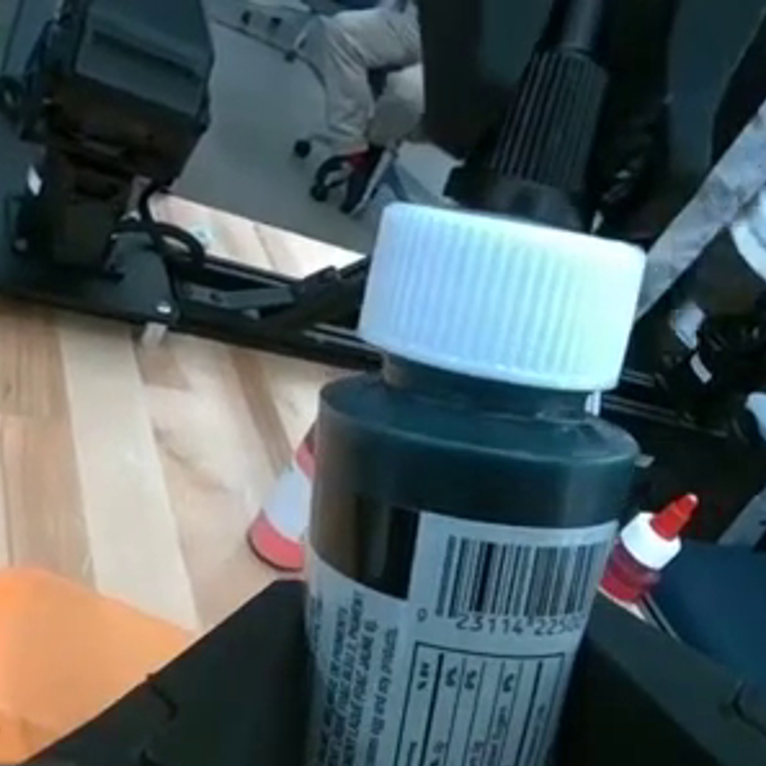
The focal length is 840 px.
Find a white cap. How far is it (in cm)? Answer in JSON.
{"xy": [504, 295], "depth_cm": 7.8}
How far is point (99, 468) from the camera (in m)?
0.417
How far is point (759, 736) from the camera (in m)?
0.064
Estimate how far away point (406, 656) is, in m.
0.083
